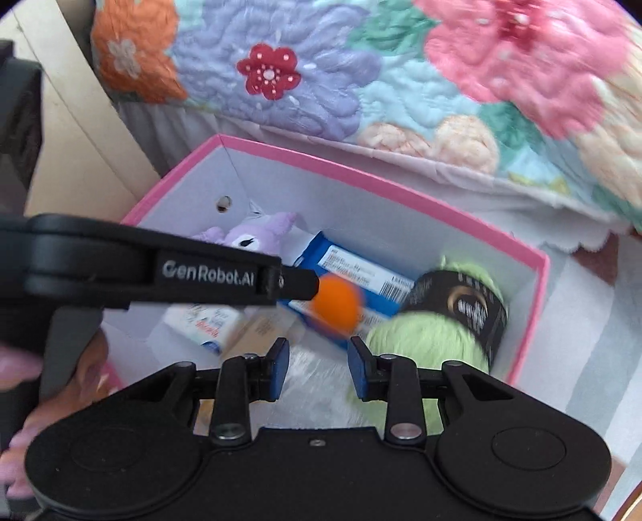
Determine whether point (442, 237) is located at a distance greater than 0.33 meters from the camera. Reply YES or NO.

NO.

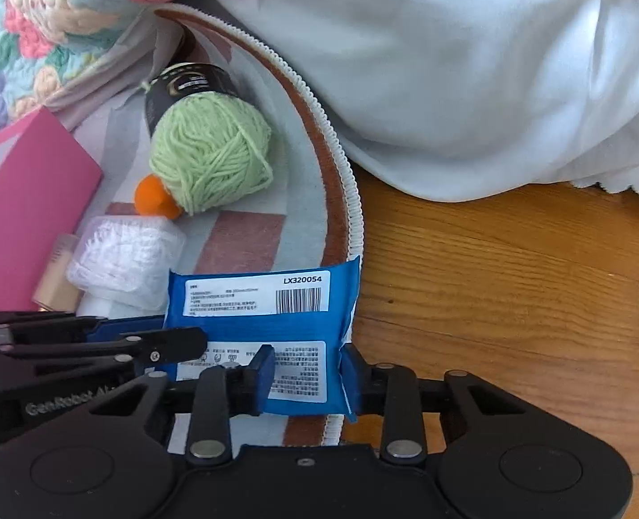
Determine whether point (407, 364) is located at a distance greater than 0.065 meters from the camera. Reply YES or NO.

YES.

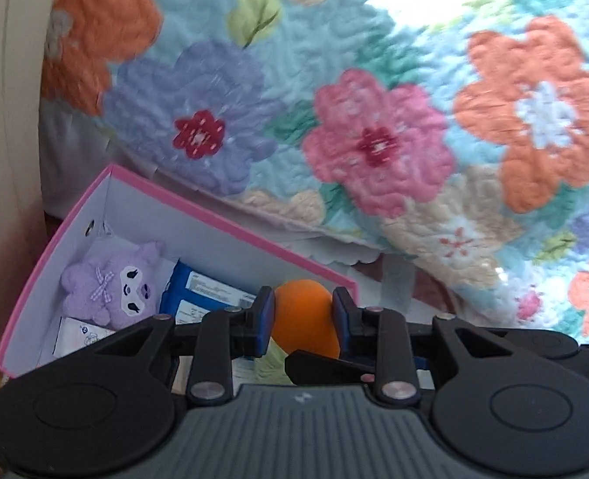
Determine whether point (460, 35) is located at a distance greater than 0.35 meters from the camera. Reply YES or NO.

NO.

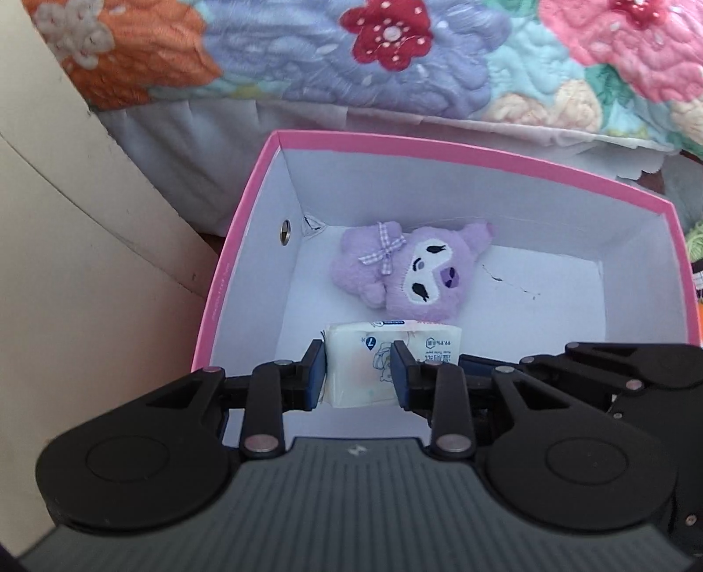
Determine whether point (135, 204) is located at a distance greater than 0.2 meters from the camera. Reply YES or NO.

NO.

